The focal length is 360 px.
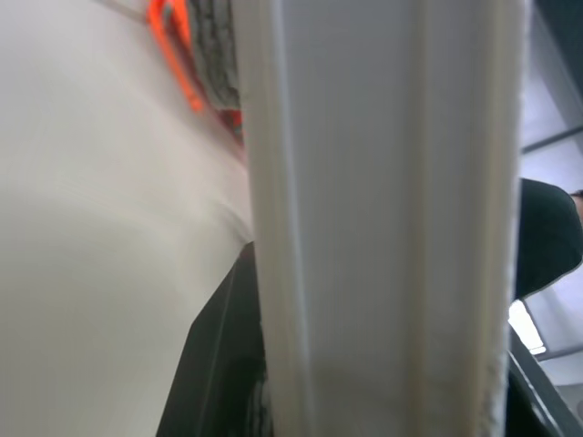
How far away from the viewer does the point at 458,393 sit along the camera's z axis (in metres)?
0.062

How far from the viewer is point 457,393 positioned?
6.2 centimetres

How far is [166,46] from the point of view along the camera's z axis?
30.6 cm

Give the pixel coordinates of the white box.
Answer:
(383, 219)

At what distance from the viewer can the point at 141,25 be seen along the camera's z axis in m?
0.286

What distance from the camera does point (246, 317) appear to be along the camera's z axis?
0.064 metres

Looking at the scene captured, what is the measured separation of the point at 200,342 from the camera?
0.210ft
